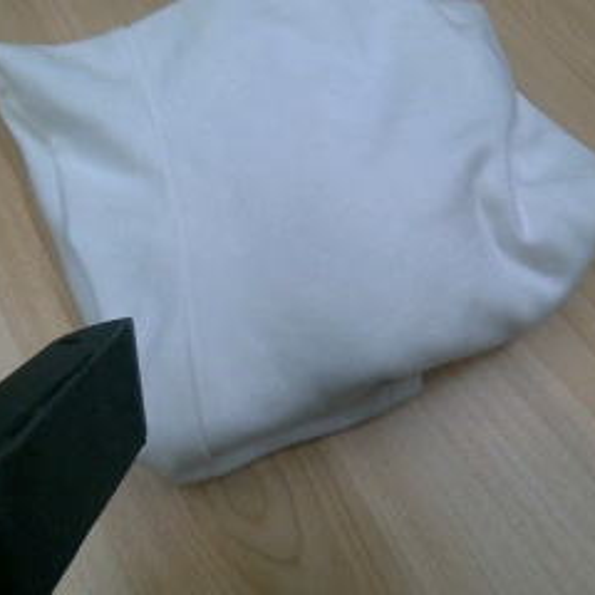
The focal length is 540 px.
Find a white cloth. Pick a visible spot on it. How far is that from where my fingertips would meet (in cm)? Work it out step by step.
Where the fingertips would meet: at (380, 338), depth ≈ 11.2 cm
White cloth: at (323, 204), depth ≈ 14.3 cm
Forward = object depth − fingertip depth = 14.3 − 11.2 = 3.1 cm
Right of the fingertips ≈ -1.3 cm
Down from the fingertips ≈ -3.3 cm
Straight-line distance = √(forward² + right² + down²) = √(3.1² + (-1.3)² + (-3.3)²) = 4.7 cm
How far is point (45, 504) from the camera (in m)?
0.063
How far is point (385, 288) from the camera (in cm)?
13.7
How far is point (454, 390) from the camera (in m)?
0.167
